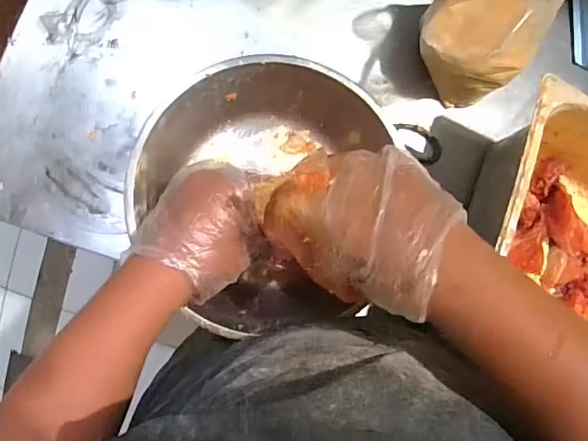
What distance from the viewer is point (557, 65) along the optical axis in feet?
1.945

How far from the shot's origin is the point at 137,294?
36.4 centimetres

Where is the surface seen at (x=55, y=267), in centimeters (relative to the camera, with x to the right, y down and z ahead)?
(-68.9, 12.4, 133.6)

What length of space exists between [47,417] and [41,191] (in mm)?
256

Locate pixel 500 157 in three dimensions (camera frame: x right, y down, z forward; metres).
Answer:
(0.232, -0.074, 0.532)

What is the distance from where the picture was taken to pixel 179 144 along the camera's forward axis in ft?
1.515

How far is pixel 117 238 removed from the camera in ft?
1.602

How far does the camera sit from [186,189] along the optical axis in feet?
1.313

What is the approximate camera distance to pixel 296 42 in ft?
1.713

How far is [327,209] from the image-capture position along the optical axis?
1.098 ft

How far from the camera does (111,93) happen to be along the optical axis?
0.496 m

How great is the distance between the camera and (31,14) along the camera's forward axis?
47.9 cm

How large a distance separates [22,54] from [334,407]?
1.580 feet

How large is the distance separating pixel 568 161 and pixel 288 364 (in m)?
0.418

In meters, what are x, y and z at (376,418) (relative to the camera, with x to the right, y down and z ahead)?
(0.046, 0.110, 0.262)
